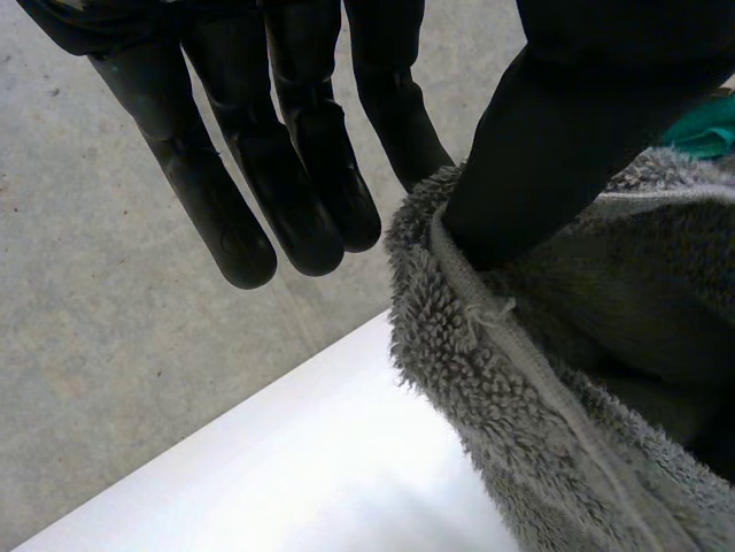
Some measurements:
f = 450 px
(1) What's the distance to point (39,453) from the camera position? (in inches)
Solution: 22.9 inches
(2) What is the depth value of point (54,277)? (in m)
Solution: 0.583 meters
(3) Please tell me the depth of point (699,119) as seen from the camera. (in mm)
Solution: 481 millimeters
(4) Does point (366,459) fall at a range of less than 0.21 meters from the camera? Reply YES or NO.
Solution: NO
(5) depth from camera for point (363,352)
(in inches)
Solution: 24.4 inches
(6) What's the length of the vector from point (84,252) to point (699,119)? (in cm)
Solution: 75.7 centimeters
